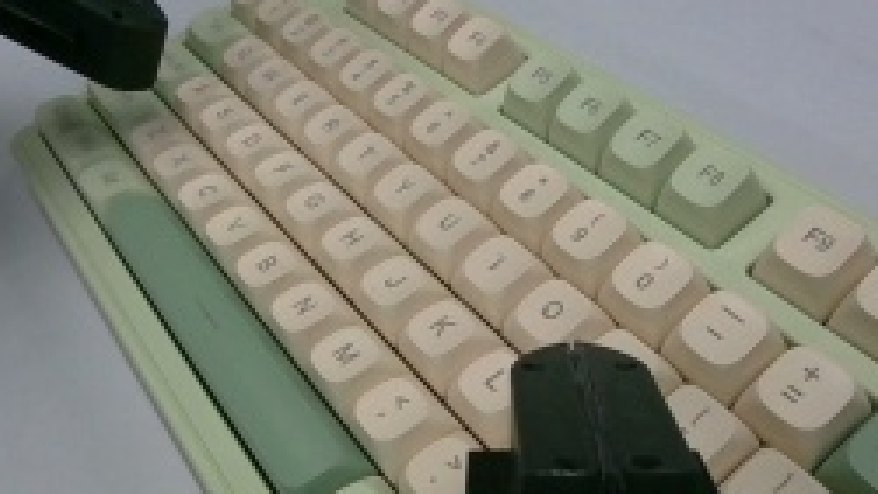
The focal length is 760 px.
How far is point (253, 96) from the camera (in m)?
0.230
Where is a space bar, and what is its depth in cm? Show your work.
Position in the image: (288, 429)
Edges: (197, 369), (259, 324)
Size in pixels = sqrt((259 - 197)^2 + (369 - 324)^2) = 77 px
Physical size ≈ 1.7 cm
Distance from the camera = focal length * physical size / size in pixels = 760 * 1.7 / 77 = 16.8 cm
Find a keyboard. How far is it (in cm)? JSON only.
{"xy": [386, 201], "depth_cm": 18.7}
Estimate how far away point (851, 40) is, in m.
0.246
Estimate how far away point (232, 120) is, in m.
0.219
